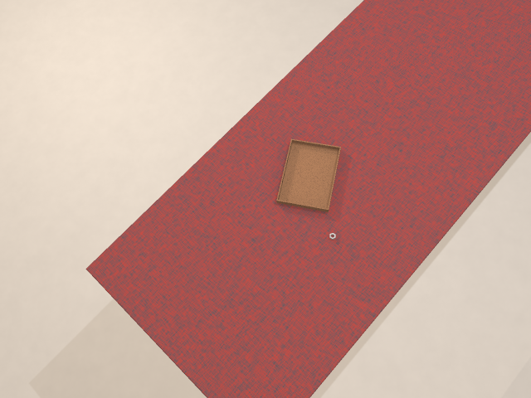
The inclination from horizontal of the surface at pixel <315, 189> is 0°.
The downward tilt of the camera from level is 67°.
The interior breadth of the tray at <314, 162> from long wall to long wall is 4.6 inches.
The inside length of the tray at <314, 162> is 6.3 inches.
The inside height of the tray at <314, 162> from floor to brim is 0.5 inches.
